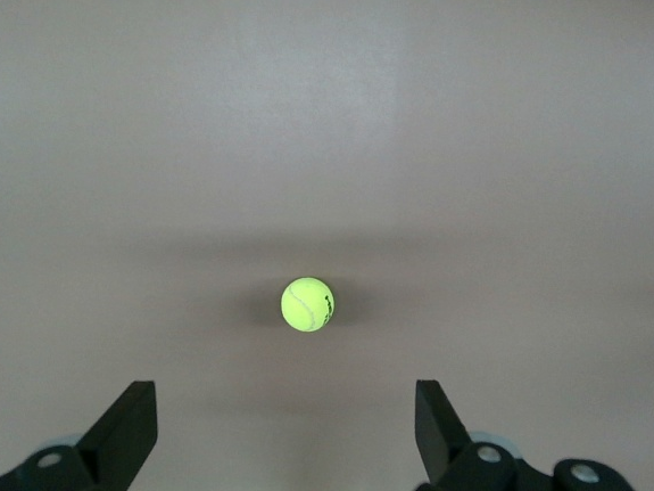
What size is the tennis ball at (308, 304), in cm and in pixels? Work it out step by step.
Real size ≈ 6.4 cm
Edges: (281, 304), (333, 304)
Apparent size = 333 - 281 = 52 px
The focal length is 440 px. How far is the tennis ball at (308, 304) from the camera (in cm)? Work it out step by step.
Depth = focal length · real size / apparent size = 440 · 6.4 / 52 = 54.2 cm
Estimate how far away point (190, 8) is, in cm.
51.2
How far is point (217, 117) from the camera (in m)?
0.534
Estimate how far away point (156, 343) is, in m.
0.586
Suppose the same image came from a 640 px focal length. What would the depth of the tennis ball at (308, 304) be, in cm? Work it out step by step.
Depth = focal length · real size / apparent size = 640 · 6.4 / 52 = 78.8 cm
